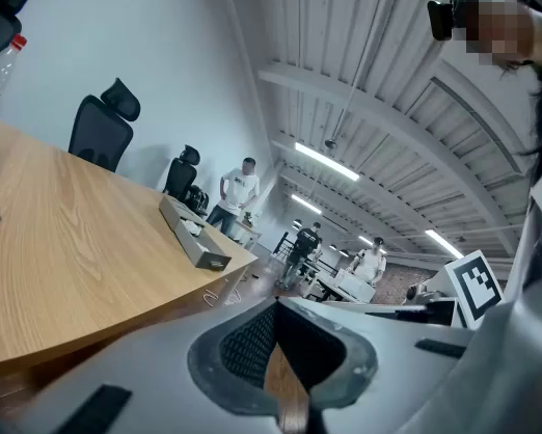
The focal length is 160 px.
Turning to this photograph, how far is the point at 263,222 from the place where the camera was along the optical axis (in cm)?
552.5

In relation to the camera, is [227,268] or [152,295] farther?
[227,268]

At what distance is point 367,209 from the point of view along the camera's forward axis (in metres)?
4.410

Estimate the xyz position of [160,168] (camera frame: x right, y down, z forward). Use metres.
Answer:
(-1.329, -0.588, 1.627)

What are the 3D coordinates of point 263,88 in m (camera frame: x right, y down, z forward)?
(-0.134, -2.125, 2.182)

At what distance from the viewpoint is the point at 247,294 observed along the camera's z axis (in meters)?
2.049

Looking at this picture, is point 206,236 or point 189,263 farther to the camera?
point 206,236

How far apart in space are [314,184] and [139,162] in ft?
13.682

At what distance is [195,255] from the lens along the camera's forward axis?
402 millimetres

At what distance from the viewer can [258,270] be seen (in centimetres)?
341.0

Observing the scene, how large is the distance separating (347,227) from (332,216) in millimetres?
652

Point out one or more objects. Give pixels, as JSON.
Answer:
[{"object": "box", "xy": [194, 238]}]

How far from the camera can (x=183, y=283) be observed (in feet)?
0.949

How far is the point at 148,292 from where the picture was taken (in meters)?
0.205

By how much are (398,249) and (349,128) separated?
483.3cm

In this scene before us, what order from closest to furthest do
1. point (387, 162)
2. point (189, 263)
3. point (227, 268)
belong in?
point (189, 263), point (227, 268), point (387, 162)

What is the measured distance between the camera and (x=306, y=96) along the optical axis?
215.8cm

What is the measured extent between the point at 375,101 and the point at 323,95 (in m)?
0.649
